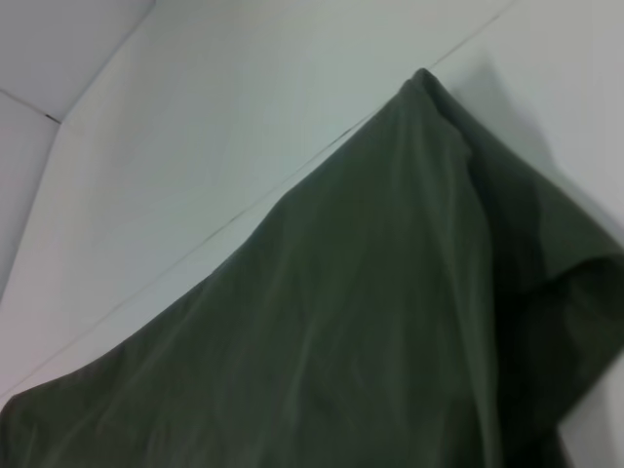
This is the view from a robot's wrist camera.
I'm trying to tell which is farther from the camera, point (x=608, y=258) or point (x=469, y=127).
Point (x=469, y=127).

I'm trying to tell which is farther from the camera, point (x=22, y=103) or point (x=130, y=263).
Point (x=22, y=103).

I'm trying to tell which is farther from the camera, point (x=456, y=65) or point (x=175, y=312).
Point (x=175, y=312).

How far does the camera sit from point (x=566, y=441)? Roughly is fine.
19 centimetres.

